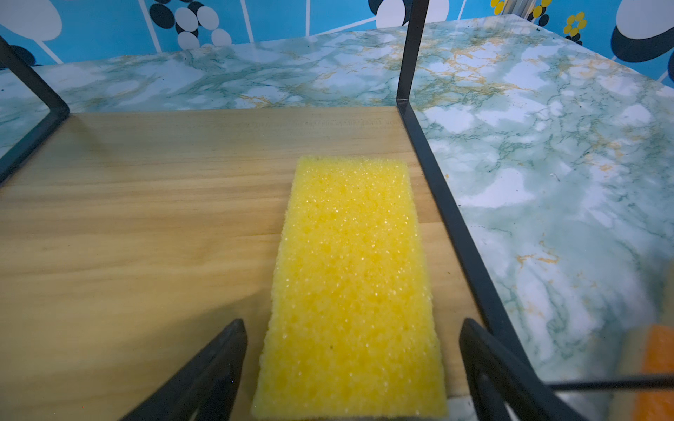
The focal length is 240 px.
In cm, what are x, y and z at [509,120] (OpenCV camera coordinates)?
(15.5, -7.0, 23.6)

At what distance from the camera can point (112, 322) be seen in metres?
0.107

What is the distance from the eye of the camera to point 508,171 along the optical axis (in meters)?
0.192

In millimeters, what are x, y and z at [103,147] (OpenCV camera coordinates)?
(-181, -32, 171)

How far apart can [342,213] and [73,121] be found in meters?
0.232

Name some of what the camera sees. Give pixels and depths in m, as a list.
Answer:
- black frame rail [448,204]: 0.153 m

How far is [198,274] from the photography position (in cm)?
12.1

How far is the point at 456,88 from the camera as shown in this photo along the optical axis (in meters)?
0.268

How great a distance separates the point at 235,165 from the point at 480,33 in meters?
0.415

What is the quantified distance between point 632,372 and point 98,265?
0.265m

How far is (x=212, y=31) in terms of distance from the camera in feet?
1.072

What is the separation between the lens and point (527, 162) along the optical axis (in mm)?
199

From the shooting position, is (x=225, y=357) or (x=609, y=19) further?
(x=609, y=19)

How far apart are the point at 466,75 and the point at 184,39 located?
0.372 meters

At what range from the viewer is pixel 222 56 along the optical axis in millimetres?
287

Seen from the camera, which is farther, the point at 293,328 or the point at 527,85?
the point at 527,85

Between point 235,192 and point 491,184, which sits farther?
point 491,184

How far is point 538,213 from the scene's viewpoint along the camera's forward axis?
16.9 cm
